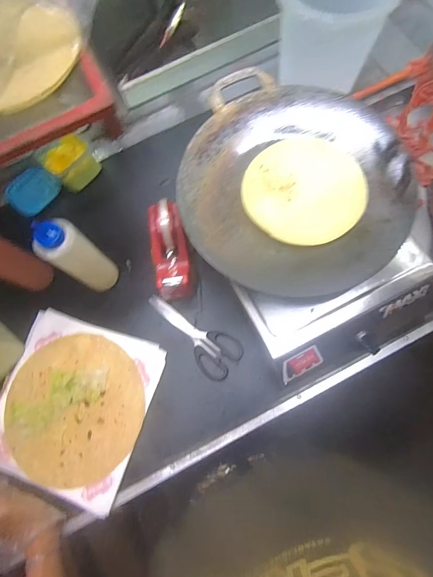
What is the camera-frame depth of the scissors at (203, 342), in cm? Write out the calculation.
Edges: (149, 298), (227, 376)
Actual size across the line of sight ≈ 20.2 cm
Size in pixels = √((227 - 149)² + (376 - 298)²) = 110 px
Focal length ≈ 310 px
Depth = focal length × actual size / size in pixels = 310 × 20.2 / 110 = 56.9 cm
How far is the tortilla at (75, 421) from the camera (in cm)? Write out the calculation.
Edges: (75, 333), (74, 489)
Actual size across the line of sight ≈ 26.9 cm
Size in pixels = √((75 - 74)² + (489 - 333)²) = 156 px
Depth = focal length × actual size / size in pixels = 310 × 26.9 / 156 = 53.5 cm
